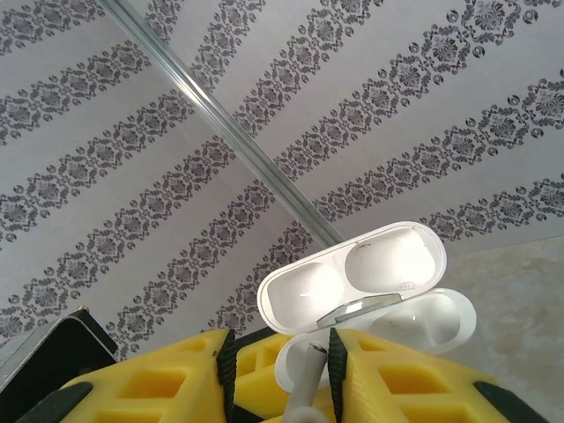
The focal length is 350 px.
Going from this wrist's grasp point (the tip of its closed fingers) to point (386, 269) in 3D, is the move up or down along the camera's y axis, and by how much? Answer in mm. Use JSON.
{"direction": "up", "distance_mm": 19}

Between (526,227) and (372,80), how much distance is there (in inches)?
13.49

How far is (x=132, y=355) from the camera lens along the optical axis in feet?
1.960

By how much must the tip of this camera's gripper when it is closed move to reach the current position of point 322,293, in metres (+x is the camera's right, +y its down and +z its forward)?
(0.012, -0.010, 0.017)

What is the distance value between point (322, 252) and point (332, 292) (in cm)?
1.3

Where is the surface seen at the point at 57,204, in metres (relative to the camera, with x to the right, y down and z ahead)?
(-0.392, -0.018, 0.600)

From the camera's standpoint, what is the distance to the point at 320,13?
0.520 metres

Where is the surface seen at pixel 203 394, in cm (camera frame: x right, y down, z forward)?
(-1.5, 3.3, 6.4)

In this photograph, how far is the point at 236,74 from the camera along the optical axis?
0.697 m

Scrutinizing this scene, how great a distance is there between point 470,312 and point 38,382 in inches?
4.79

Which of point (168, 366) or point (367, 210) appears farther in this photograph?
point (367, 210)

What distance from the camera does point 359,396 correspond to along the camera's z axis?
0.066 m

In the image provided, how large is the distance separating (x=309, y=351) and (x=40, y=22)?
2.772 ft

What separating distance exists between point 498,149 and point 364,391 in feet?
1.789

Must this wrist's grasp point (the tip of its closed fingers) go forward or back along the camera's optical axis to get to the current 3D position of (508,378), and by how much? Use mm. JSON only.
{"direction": "forward", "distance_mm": 326}

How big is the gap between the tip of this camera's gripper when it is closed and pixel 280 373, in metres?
0.017

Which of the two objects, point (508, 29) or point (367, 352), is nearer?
point (367, 352)

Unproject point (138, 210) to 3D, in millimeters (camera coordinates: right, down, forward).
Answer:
(-276, -10, 666)

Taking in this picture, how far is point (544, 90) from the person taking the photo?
422mm

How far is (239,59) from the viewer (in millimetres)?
668

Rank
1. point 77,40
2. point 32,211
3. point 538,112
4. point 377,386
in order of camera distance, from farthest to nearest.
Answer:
point 77,40
point 32,211
point 538,112
point 377,386

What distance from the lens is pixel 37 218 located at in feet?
1.904

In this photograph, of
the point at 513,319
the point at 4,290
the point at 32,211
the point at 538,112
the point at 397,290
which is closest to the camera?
the point at 397,290

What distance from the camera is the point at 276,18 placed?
1.853ft

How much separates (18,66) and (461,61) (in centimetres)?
74.1

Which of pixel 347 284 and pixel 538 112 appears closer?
pixel 347 284

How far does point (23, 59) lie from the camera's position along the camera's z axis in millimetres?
632
